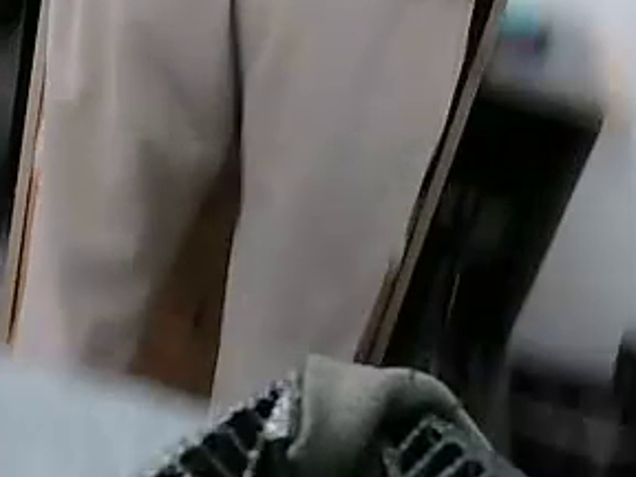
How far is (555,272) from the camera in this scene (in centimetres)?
162.3

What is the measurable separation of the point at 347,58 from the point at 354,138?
0.07 meters

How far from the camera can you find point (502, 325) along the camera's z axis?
1658mm

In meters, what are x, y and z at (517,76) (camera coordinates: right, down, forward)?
(0.268, -0.218, 1.334)

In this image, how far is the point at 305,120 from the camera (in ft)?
2.58

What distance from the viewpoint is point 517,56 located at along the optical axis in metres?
1.40

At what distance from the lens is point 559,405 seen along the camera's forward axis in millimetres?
1633

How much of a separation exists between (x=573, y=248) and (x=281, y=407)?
60.43 inches

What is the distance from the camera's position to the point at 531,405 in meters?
1.62

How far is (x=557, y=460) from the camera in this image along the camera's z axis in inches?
59.97

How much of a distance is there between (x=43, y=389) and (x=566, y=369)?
1.23 meters

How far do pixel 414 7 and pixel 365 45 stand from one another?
0.05 meters

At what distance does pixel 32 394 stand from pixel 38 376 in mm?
17

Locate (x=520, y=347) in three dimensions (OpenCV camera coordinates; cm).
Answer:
(34.4, 18.6, 169.7)

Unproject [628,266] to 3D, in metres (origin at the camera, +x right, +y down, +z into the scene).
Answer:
(0.499, 0.045, 1.595)

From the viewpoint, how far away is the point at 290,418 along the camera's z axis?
0.12 meters

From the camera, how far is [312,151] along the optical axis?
798 millimetres
